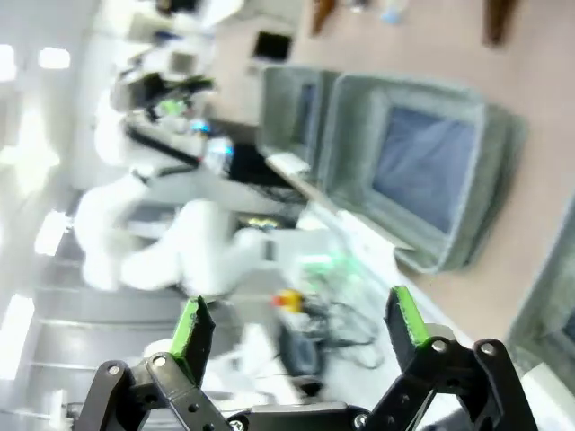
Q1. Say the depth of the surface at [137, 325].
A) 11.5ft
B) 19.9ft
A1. A)

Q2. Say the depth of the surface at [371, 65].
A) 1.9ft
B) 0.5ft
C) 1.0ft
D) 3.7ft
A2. A)

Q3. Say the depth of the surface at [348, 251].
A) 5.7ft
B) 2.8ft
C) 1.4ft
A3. B)

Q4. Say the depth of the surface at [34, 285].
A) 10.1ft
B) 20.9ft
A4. A)

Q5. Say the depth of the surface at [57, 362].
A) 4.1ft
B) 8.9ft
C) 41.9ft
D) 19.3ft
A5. B)

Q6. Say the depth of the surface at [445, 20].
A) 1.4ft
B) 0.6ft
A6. A)

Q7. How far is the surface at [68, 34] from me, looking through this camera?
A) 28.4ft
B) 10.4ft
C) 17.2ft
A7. B)

